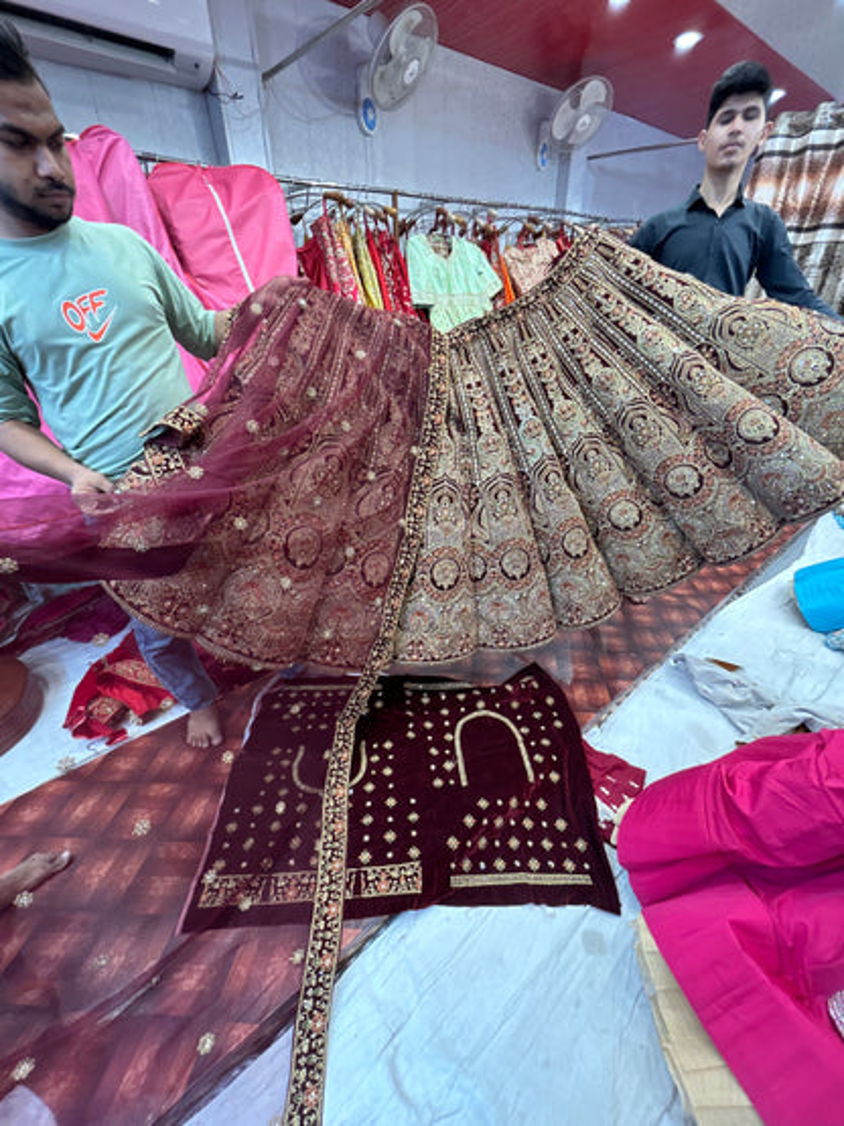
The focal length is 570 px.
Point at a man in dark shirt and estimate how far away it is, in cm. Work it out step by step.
Location: (725, 209)
Edge pixels: (725, 72), (735, 295)
Apparent span = sqrt((735 - 725)**2 + (295 - 72)**2) = 223 px
Real span ~ 68.3 cm
Distance from the camera = focal length * real span / apparent span = 570 * 68.3 / 223 = 174.6 cm
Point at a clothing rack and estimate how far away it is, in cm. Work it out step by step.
Location: (420, 197)
Edge pixels: (141, 161), (631, 226)
Apparent span = sqrt((631 - 141)**2 + (226 - 161)**2) = 494 px
Real span ~ 247.9 cm
Distance from the camera = focal length * real span / apparent span = 570 * 247.9 / 494 = 286.0 cm
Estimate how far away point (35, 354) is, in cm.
117.3
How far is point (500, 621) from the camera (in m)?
1.38
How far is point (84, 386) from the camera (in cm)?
123.8
